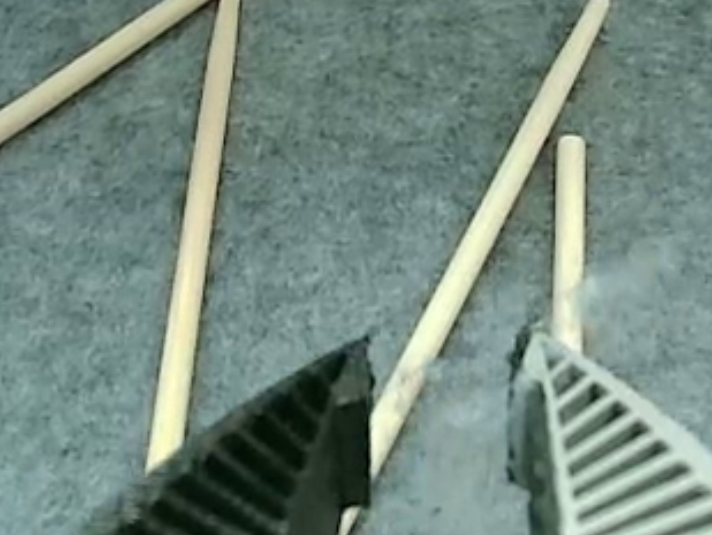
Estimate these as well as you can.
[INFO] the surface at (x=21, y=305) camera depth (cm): 19.4
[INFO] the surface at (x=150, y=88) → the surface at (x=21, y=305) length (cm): 5.0
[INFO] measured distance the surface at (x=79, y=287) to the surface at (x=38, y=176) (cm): 2.5
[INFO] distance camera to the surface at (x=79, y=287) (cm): 19.6
